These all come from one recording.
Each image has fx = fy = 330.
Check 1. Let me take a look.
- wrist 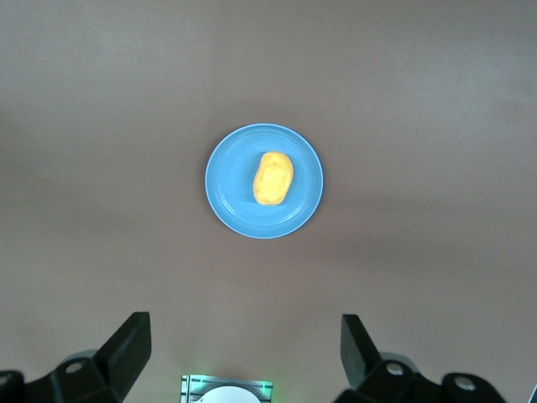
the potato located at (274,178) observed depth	509 millimeters
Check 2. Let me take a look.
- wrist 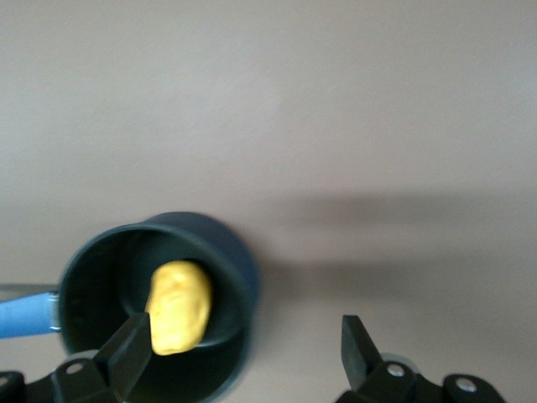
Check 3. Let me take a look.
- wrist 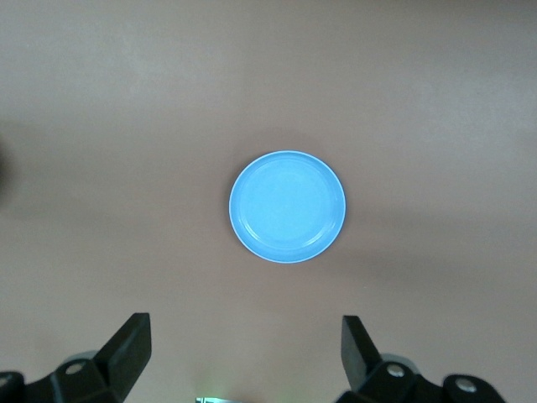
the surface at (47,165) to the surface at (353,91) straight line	543 millimeters
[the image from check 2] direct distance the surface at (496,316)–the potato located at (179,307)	307 millimeters
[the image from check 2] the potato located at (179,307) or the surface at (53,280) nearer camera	the potato located at (179,307)
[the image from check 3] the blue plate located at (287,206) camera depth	566 millimeters
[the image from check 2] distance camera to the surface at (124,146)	333 millimeters
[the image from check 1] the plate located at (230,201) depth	568 millimeters
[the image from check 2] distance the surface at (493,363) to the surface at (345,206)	220 millimeters
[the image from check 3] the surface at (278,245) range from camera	581 millimeters
